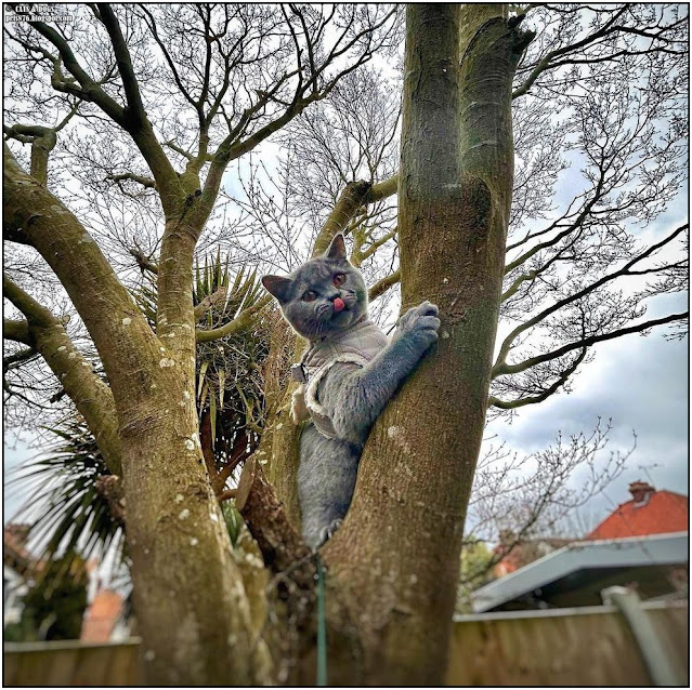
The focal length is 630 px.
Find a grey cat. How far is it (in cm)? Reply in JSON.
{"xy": [340, 377], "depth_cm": 78.6}
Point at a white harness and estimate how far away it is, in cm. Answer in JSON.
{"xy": [321, 363], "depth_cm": 87.9}
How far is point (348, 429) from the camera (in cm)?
73.9
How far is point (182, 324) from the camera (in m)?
0.860
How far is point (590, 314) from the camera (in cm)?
118.6
